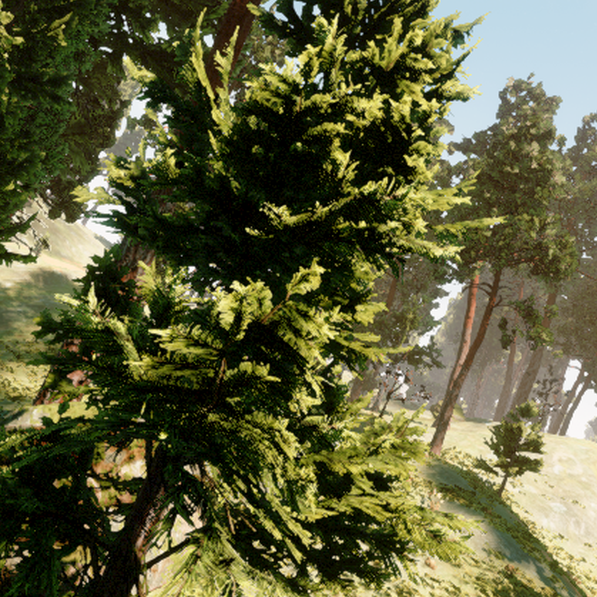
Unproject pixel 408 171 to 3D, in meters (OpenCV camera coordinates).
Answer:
(1.17, -1.40, 5.05)

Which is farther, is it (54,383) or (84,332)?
(54,383)

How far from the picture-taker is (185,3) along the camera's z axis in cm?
2765

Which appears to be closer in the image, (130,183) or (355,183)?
(355,183)

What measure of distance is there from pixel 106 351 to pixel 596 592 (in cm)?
3013

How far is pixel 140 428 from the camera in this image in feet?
15.2

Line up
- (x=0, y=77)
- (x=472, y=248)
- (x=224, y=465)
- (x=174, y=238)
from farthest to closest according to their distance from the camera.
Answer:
(x=472, y=248) > (x=0, y=77) > (x=174, y=238) > (x=224, y=465)

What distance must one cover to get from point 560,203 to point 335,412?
55634 millimetres

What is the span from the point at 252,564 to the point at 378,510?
208 centimetres

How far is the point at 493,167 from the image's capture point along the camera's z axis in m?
33.4

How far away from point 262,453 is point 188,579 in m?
1.00

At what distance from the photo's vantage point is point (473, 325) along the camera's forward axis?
272 ft

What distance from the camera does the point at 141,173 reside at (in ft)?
27.5

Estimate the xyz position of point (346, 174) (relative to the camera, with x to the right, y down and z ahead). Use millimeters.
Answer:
(468, -1276, 4638)

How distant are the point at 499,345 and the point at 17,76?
263 feet

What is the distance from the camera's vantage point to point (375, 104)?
5407mm

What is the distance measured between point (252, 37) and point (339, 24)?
39.4 metres

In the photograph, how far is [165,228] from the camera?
17.4 ft

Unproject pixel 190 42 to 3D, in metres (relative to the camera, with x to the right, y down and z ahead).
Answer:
(-1.74, -4.09, 6.81)

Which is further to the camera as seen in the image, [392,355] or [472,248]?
[392,355]

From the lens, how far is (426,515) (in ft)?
24.6

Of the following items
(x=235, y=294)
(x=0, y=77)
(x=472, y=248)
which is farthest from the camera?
(x=472, y=248)

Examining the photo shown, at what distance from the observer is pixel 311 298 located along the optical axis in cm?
601
